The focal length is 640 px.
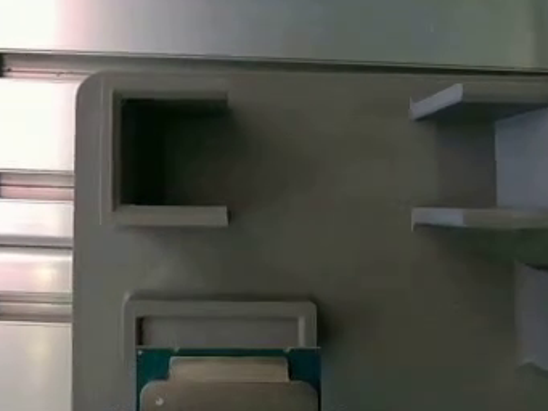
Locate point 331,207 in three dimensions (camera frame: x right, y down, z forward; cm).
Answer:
(1.8, 0.1, 20.7)

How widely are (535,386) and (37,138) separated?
0.180m

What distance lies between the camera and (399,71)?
0.216 meters

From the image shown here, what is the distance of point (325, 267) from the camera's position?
20.7 cm

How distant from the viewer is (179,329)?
0.622 ft

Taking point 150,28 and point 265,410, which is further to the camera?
point 150,28

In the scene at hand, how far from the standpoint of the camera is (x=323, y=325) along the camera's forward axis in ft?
0.680

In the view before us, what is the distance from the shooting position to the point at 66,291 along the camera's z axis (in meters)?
0.204

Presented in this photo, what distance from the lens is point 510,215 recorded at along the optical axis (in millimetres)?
173

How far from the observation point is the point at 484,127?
0.212 metres

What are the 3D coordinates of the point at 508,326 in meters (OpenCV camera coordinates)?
(0.075, 0.039, 0.214)

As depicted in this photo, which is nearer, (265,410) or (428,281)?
(265,410)

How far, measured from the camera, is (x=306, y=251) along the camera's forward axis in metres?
0.206

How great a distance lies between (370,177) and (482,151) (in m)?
0.038

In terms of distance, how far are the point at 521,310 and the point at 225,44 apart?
0.420 ft

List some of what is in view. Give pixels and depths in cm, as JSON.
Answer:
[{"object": "fixture", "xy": [367, 305], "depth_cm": 20.9}, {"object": "grey holder", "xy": [415, 321], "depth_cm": 21.1}]

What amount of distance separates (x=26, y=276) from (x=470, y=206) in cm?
14.6

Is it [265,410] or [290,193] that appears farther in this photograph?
[290,193]
